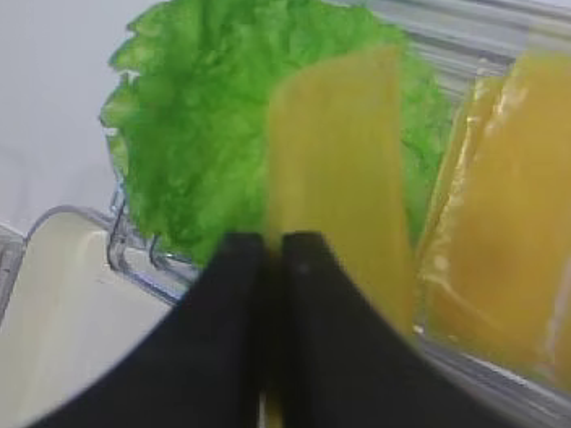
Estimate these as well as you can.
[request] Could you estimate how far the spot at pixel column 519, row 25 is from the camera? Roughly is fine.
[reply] 29 cm
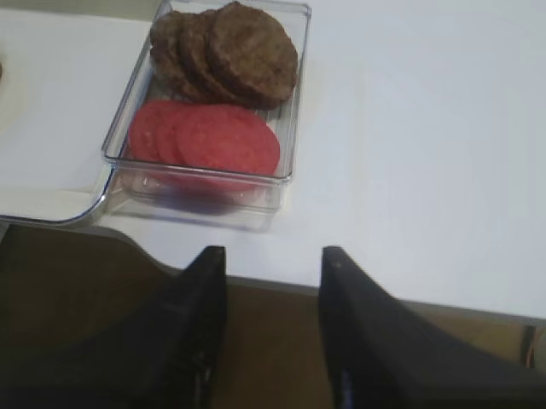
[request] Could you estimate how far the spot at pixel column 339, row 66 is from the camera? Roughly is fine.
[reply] 42 cm
